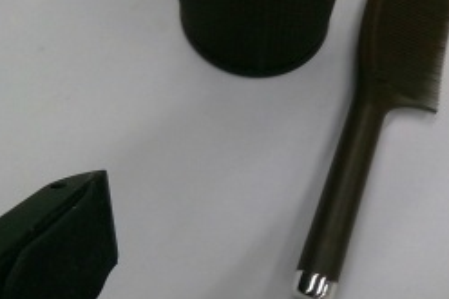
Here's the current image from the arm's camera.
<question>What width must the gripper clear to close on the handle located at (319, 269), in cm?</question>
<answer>About 2 cm across.</answer>
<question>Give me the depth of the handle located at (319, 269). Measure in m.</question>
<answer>Depth: 0.16 m.</answer>
